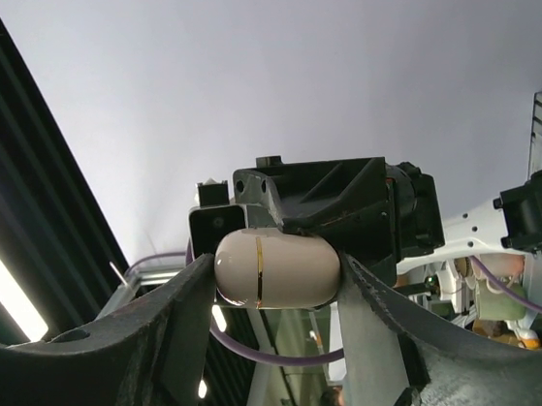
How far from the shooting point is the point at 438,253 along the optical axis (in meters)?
0.487

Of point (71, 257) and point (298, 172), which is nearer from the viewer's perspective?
point (298, 172)

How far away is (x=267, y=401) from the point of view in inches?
177.86

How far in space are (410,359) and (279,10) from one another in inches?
26.05

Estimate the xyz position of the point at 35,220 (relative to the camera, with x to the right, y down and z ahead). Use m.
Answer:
(-1.203, 0.089, 1.971)

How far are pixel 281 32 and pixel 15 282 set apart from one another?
69.81 inches

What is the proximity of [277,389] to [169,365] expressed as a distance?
15.856 feet

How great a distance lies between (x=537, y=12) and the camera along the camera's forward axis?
22.19 inches

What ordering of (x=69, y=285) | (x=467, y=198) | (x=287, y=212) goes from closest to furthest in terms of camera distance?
(x=287, y=212) → (x=467, y=198) → (x=69, y=285)

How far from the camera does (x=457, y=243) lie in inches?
18.29

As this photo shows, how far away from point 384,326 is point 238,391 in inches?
173.18

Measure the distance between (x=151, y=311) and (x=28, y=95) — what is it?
232.9 cm

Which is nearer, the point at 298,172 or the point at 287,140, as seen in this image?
the point at 298,172

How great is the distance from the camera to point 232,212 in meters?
0.285

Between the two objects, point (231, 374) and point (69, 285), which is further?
point (231, 374)

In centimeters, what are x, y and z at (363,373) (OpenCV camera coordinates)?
(2.3, 4.2, 9.2)

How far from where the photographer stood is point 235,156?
0.774 m

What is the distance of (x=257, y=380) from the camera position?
4.246 m

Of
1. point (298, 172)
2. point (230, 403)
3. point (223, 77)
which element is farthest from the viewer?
point (230, 403)

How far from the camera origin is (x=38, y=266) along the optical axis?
1.972 meters

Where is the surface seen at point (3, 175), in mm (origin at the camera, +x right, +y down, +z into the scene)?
(-1270, -129, 1838)

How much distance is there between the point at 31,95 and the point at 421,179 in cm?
220.7

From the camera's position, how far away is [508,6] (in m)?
0.566
